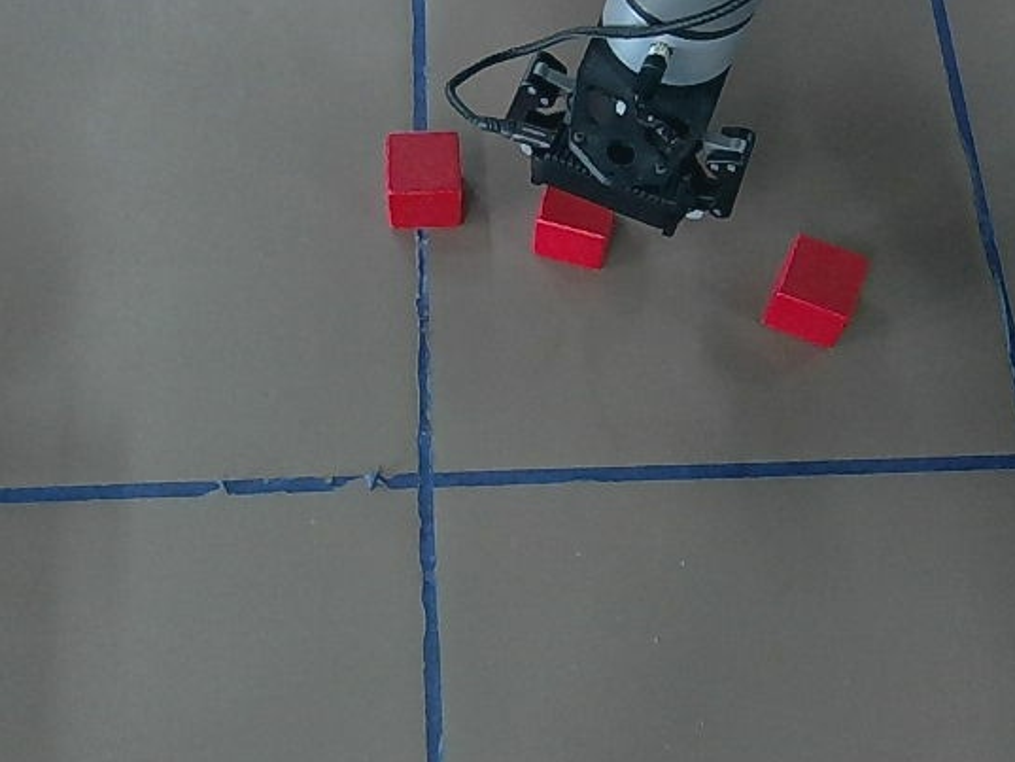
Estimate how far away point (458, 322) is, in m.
0.880
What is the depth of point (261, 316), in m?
0.880
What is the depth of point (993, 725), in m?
0.785
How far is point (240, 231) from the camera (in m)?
0.899
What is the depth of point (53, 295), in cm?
87.7
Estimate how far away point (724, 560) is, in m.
0.818
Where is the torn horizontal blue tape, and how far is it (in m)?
(76, 492), 0.820 m
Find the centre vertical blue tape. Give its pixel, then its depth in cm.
(435, 725), 77.6 cm
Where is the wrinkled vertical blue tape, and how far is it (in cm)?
(944, 40), 99.7 cm
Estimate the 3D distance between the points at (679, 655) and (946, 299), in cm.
31.4
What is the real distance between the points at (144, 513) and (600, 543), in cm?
28.6
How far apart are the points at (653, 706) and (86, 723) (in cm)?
33.5
